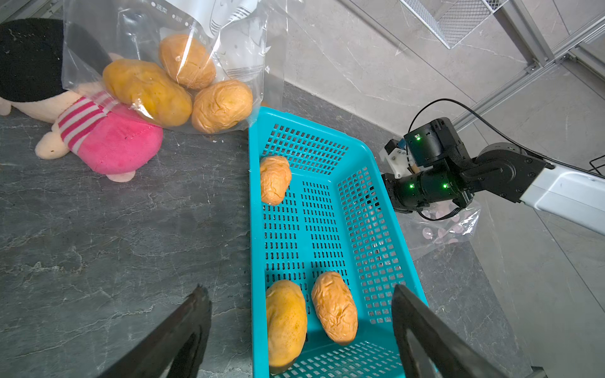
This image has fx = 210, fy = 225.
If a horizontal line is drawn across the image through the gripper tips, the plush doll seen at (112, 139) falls above it.
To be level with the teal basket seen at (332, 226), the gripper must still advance 27.6 centimetres.
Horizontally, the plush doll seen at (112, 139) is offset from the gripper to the left.
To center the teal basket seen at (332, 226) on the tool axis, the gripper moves 6.1 centimetres to the right and 17.9 centimetres down.
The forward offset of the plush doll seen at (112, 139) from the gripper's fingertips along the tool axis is 17.4 centimetres.
